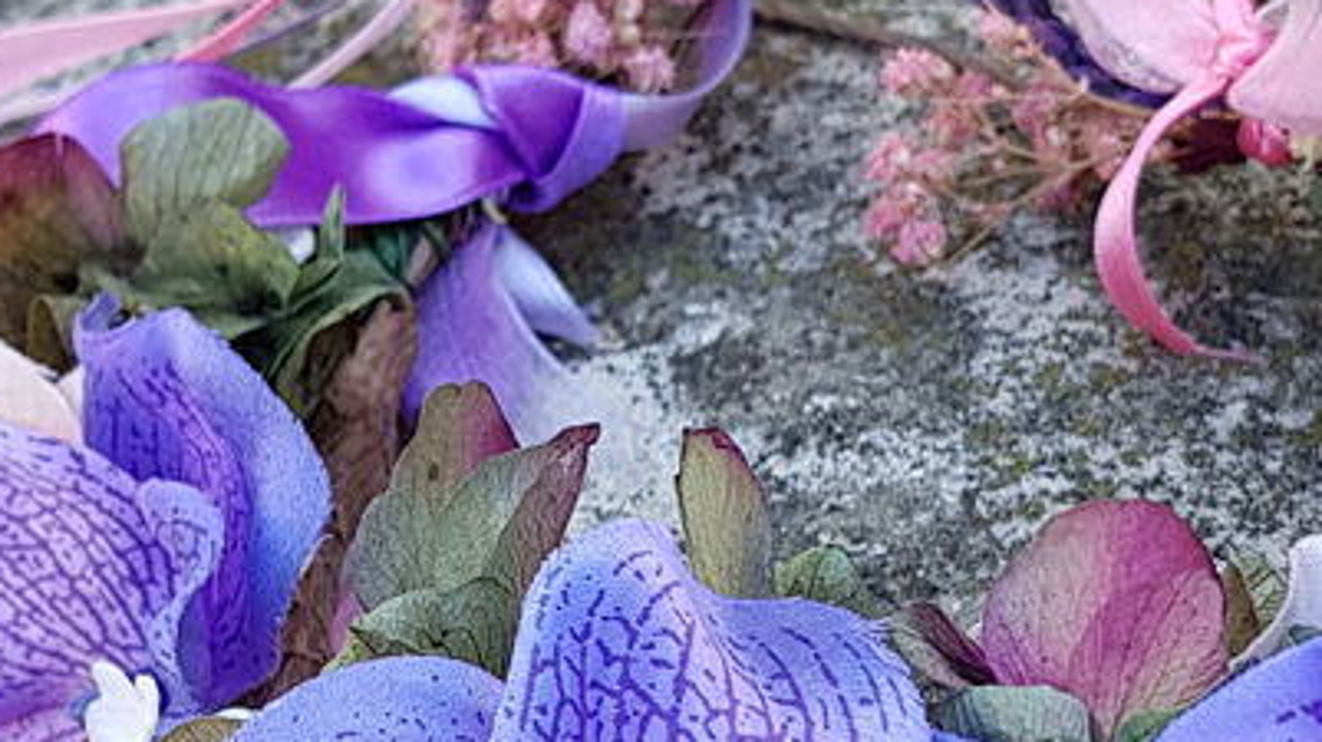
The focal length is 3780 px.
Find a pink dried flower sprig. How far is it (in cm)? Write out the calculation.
Position in the image: (987, 146)
Edge pixels: (868, 206), (1125, 100)
Span in pixels = √((1125 - 868)² + (206 - 100)²) = 278 px
Actual span ≈ 3.1 cm
Distance from the camera = focal length × actual span / span in pixels = 3780 × 3.1 / 278 = 42.2 cm
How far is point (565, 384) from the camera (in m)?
0.418
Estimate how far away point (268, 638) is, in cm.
34.9
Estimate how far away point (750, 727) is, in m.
0.300
